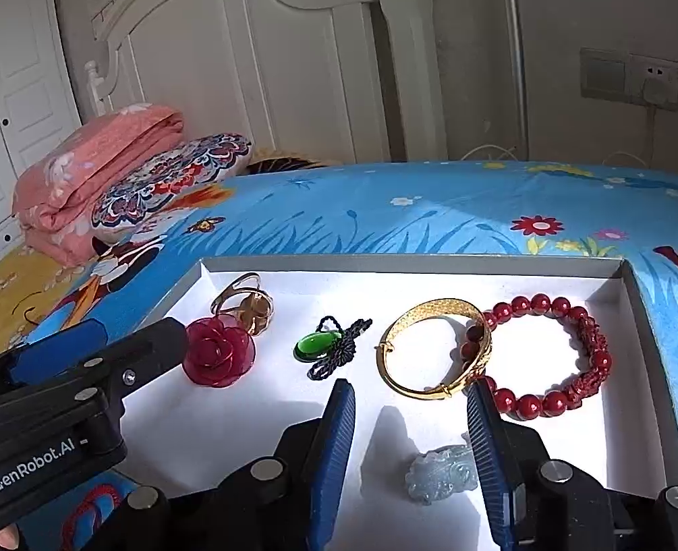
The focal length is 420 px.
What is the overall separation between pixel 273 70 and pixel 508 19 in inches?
21.86

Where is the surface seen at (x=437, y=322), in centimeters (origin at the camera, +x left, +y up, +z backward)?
(-5.5, -2.6, -22.9)

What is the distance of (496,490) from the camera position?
0.069m

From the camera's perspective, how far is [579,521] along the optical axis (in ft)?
0.168

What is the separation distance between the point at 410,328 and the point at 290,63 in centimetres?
80.6

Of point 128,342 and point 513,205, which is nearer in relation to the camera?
point 128,342

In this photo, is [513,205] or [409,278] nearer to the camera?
[409,278]

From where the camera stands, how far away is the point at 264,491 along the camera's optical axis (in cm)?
7.0

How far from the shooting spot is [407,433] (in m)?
0.178

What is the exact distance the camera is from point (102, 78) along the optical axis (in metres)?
1.420

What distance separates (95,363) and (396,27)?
0.719 m

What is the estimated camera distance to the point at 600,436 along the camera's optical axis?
14.4 centimetres

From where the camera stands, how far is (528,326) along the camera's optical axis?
209 mm

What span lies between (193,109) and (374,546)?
1.233m

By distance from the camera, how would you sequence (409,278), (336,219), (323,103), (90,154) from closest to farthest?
1. (409,278)
2. (336,219)
3. (323,103)
4. (90,154)

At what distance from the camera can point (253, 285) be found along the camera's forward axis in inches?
11.57

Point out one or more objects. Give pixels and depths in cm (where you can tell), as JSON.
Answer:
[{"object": "gold bangle", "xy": [436, 349]}, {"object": "pale blue-grey carved pendant", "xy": [443, 473], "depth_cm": 14.5}, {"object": "green teardrop pendant", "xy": [312, 344], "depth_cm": 23.1}, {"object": "red bead bracelet", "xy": [549, 357]}]

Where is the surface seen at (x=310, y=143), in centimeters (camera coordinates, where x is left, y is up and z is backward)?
(7.2, 30.5, -94.0)
